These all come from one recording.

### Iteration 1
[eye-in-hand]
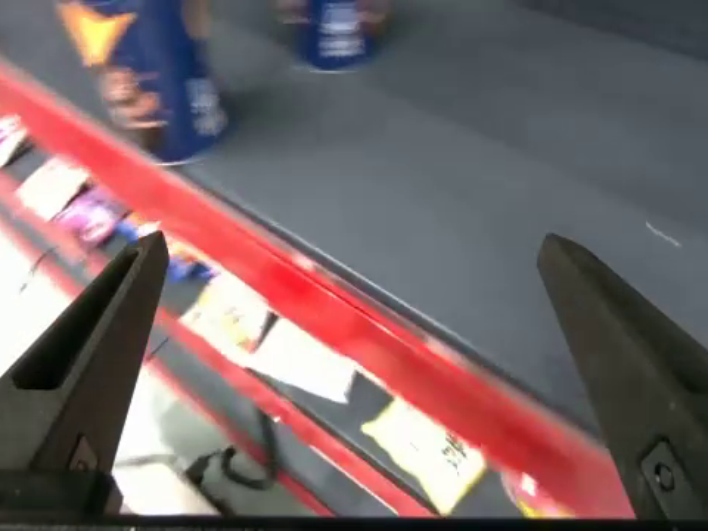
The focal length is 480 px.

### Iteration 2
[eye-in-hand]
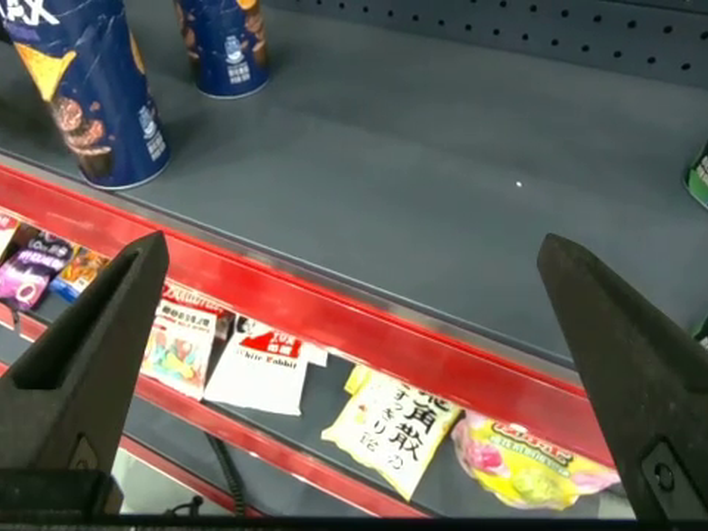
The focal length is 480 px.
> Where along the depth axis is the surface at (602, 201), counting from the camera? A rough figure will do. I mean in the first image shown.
Estimated at 12 inches.
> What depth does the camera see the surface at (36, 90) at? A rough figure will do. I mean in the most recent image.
I'd say 16 inches.
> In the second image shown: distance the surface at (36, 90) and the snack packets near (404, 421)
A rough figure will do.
That's roughly 22 inches.
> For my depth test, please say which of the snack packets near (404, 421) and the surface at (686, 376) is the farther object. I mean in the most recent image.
I'd go with the snack packets near (404, 421).
